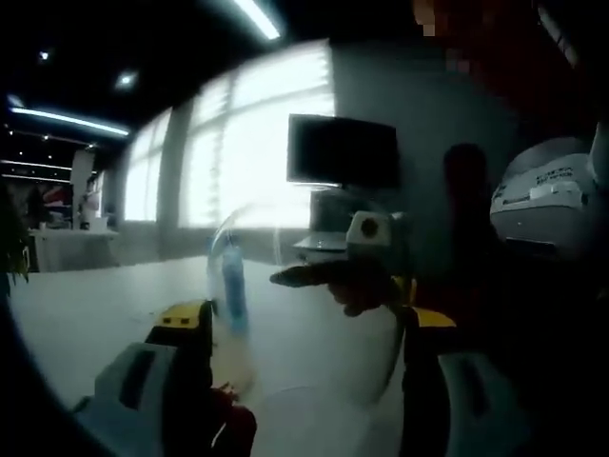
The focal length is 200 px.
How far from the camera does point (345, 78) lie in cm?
133.9

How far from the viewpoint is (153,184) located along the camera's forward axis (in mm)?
2250

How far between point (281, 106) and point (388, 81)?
37.03 inches

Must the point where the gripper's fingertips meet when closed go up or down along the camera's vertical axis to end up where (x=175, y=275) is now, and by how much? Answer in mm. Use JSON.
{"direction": "down", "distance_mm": 192}

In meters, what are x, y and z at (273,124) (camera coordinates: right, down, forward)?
(-0.313, -0.835, 1.592)

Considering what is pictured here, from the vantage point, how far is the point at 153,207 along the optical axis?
2.206m

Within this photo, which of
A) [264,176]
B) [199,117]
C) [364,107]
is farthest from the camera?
[199,117]

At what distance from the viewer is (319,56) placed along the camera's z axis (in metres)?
1.447

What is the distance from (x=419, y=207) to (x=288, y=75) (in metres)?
1.631

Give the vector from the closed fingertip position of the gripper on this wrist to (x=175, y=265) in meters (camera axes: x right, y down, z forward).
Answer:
(-0.724, 0.192, 0.774)

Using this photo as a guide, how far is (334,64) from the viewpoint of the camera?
4.542 ft

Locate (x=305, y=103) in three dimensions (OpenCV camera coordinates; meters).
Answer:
(-0.031, -0.979, 1.485)

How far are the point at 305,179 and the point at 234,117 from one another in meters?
1.372

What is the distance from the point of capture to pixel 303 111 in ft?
4.901

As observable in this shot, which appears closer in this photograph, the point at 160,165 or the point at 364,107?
the point at 364,107

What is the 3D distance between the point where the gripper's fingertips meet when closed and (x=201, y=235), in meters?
2.023

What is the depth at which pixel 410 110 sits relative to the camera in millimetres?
1107

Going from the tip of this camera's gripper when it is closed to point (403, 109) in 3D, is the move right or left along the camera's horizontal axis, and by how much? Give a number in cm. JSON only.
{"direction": "right", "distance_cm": 65.2}

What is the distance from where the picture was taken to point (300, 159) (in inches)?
37.64

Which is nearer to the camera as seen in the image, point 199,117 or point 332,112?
point 332,112

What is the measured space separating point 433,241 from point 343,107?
1.146 m

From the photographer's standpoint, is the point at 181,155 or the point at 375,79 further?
the point at 181,155

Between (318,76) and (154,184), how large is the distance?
255.5 centimetres

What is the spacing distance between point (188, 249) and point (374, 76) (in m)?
2.406

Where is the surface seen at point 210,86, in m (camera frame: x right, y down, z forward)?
(-1.285, -1.745, 1.956)

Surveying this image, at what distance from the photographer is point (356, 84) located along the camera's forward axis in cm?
129.9

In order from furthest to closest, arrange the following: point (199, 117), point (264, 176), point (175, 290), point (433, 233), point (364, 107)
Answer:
point (199, 117), point (264, 176), point (364, 107), point (433, 233), point (175, 290)
